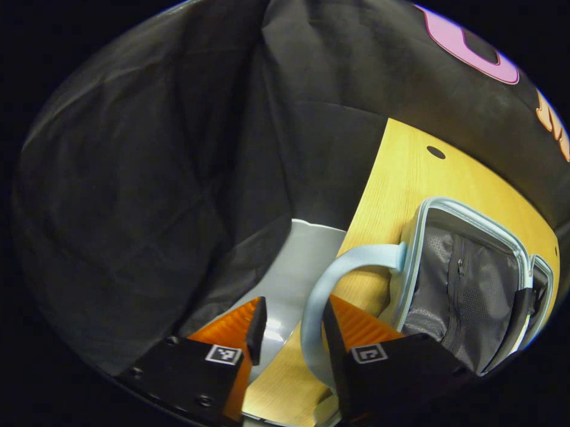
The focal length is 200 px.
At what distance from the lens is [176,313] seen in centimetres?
51.2

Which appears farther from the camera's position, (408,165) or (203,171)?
(203,171)

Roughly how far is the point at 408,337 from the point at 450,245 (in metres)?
0.16

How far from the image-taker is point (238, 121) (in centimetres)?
46.7

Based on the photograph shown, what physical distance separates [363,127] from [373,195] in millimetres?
394

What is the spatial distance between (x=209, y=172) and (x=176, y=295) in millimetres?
443

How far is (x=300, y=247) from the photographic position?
92.8 centimetres

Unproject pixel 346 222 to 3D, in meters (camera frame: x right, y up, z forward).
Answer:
(0.305, -0.049, 0.922)

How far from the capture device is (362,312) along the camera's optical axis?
0.10 metres

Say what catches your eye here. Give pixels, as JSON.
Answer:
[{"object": "suitcase", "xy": [468, 287]}]

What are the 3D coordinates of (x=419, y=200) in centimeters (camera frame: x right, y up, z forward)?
(21.5, 2.5, 25.6)

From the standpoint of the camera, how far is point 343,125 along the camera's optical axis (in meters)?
0.54

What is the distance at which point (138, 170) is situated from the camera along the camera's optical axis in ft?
0.98

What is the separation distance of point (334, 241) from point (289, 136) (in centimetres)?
60.7

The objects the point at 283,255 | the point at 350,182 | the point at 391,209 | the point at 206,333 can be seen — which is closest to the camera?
the point at 206,333

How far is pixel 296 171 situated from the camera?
30.21 inches

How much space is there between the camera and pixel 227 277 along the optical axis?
0.72m

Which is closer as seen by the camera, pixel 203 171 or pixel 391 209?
pixel 391 209
